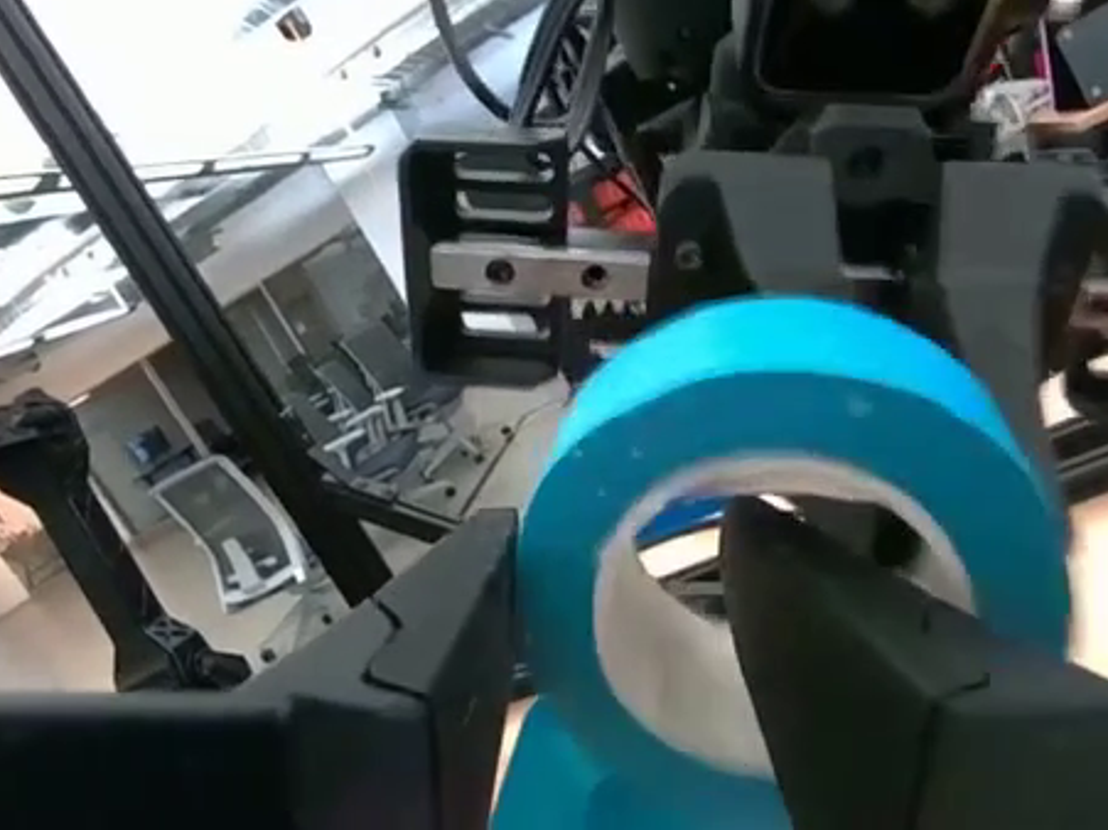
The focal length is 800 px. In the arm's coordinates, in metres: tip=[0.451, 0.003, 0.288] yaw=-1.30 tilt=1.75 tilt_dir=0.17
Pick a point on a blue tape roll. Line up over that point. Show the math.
Blue tape roll: at (770, 376)
Going straight down, the gripper lands at: (665, 613)
Error right in the picture ≈ 0.023 m
Error up in the picture ≈ -0.024 m (as if seen from straight overhead; perspective puts the point's pixel above the landing spot)
Picture right, in the arm's axes = (cos(yaw), sin(yaw)) = (cos(-1.30), sin(-1.30)) = (0.267, -0.964)
Picture up, in the arm's axes = (-sin(yaw), cos(yaw)) = (0.964, 0.267)
Move = error right × picture right + error up × picture up = 0.023 × (0.267, -0.964) + (-0.024) × (0.964, 0.267) = (-0.017, -0.029) m
Goal = tip + move = (0.451, 0.003) + (-0.017, -0.029) = (0.434, -0.026) m
Length of the move = √((-0.017)² + (-0.029)²) = 0.034 m
Lined up to begin with (within 0.02 m)? 0.034 ≥ 0.02, so no
